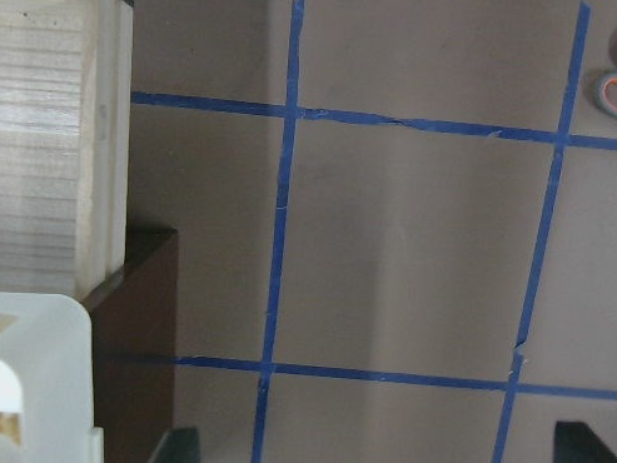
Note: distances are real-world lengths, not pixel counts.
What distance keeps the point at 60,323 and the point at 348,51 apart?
1.034 ft

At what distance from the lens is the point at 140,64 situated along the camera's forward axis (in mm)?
493

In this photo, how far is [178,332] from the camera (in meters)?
0.547

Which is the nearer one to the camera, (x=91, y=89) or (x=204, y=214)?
(x=91, y=89)

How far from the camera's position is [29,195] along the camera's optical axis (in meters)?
0.397

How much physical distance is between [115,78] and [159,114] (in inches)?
5.32

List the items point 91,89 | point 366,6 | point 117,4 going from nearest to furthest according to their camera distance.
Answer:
point 91,89 → point 117,4 → point 366,6

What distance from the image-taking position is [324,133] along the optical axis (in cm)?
50.3

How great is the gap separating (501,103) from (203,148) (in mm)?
260

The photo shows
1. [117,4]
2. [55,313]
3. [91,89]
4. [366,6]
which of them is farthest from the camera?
[366,6]

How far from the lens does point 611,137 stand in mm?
500

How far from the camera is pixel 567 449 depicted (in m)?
0.134

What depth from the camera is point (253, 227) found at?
524mm

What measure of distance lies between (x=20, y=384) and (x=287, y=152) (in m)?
0.308

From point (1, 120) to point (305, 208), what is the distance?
0.243 m

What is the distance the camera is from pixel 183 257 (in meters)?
0.531

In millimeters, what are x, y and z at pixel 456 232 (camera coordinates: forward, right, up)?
(522, 134, -1)

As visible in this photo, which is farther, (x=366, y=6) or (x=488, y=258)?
(x=488, y=258)

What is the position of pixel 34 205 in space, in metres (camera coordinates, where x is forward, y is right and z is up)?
(0.398, -0.184, 0.017)

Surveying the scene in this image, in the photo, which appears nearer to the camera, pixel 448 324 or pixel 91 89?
pixel 91 89

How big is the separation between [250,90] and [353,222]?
0.475ft

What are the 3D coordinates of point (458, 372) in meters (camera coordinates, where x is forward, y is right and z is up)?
(0.555, 0.144, -0.135)

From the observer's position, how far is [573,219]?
1.699ft
